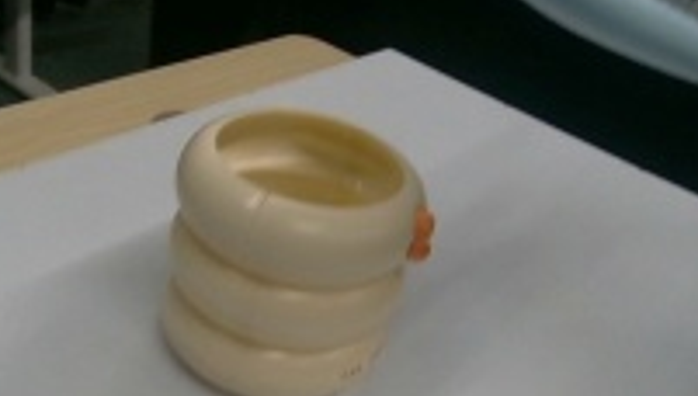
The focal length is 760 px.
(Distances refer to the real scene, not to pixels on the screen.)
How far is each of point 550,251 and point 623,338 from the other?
0.080 meters

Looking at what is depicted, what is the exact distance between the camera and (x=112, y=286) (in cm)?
35.9

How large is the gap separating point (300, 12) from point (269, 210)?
1.461 meters

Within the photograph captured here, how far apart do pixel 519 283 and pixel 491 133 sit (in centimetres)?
20.6

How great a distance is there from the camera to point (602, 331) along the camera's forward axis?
430 mm

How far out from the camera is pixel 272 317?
0.287 meters

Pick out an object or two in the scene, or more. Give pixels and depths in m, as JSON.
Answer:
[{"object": "cup", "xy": [293, 255], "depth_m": 0.273}]

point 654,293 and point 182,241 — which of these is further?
point 654,293

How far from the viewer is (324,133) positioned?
0.343 metres

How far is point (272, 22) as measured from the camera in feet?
5.404

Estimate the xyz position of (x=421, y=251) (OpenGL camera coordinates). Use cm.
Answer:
(2.8, -2.2, -30.1)

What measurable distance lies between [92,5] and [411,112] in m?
2.033

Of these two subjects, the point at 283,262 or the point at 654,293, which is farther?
the point at 654,293

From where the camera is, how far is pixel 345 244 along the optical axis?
0.275 meters

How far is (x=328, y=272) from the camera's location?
27.9cm

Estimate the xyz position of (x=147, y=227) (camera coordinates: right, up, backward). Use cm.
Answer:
(-11.1, -1.6, -40.6)

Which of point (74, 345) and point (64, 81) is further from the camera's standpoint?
point (64, 81)

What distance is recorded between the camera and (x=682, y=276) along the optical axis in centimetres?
50.6
